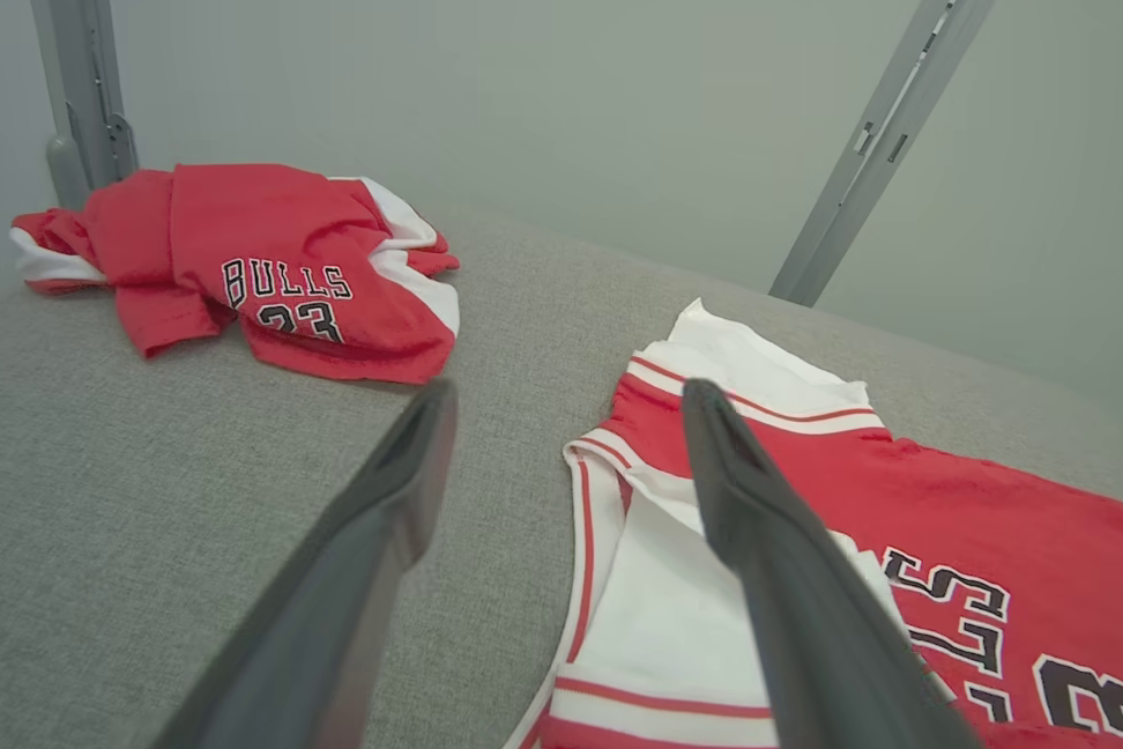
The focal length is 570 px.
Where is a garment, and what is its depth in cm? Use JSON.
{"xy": [270, 244], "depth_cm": 29.1}
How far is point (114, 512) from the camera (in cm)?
20.8
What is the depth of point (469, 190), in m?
0.79
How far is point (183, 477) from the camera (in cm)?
22.4
